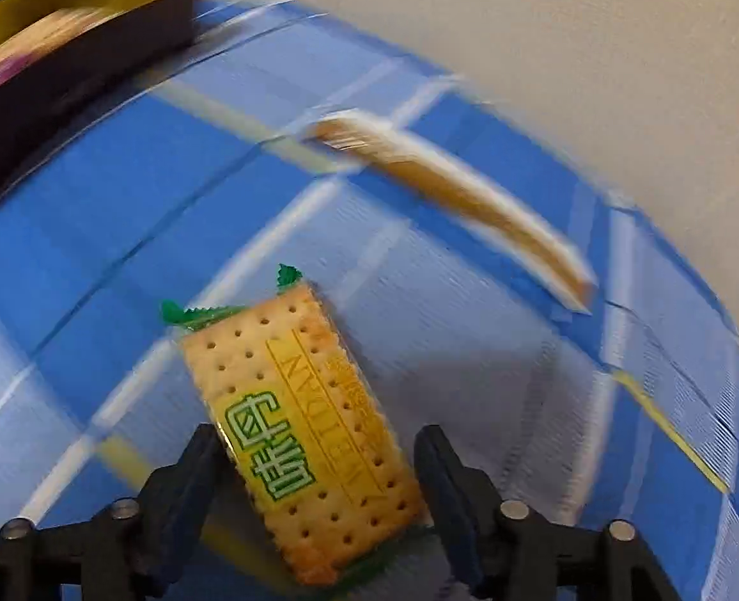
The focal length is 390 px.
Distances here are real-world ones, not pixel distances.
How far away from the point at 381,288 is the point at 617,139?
295mm

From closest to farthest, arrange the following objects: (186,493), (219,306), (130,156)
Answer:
1. (186,493)
2. (219,306)
3. (130,156)

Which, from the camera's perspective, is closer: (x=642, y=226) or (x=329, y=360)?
(x=329, y=360)

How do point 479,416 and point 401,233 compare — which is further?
point 401,233

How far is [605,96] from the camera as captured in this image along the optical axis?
0.27 metres

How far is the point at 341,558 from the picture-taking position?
8.9 centimetres

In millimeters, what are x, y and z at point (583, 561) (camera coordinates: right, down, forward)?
(45, 50, 56)

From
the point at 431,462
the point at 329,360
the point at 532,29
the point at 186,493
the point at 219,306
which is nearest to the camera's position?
the point at 186,493

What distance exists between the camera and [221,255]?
0.485ft

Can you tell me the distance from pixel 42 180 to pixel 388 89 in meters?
0.22

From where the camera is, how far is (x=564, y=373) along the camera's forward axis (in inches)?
6.76

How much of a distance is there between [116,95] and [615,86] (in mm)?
378

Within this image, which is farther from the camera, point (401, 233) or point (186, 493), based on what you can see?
point (401, 233)

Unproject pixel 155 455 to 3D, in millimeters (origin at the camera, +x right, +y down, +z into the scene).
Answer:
(-68, 50, 106)

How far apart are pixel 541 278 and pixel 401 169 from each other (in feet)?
0.30

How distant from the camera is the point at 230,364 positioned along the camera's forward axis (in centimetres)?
10.9

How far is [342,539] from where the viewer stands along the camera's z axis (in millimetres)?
91

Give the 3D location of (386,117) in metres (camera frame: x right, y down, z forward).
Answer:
(0.013, -0.114, 0.227)

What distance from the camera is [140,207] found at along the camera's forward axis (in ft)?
0.48

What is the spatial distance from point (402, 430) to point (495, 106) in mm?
267

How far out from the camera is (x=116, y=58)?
0.17 metres

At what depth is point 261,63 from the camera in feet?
0.74

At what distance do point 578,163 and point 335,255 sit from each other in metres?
0.24
